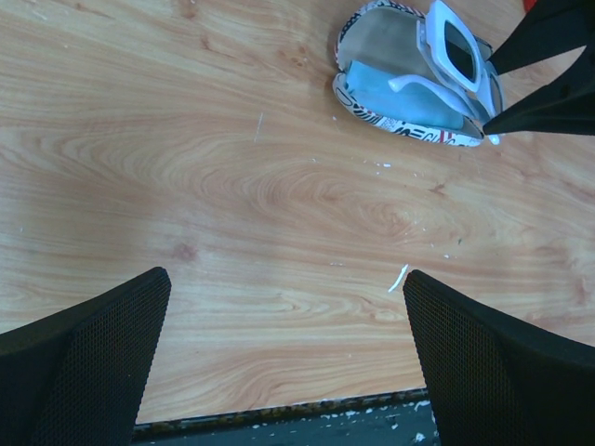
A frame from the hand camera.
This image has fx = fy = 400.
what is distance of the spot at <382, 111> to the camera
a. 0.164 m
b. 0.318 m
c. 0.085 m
b
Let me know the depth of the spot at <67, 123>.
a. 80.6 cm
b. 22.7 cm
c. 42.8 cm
b
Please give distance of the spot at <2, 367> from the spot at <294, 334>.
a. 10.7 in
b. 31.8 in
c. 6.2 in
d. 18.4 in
a
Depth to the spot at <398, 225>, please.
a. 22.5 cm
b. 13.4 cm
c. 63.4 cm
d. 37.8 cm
d
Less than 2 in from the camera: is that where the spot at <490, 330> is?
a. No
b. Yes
a
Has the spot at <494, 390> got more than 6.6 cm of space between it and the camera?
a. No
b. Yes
b
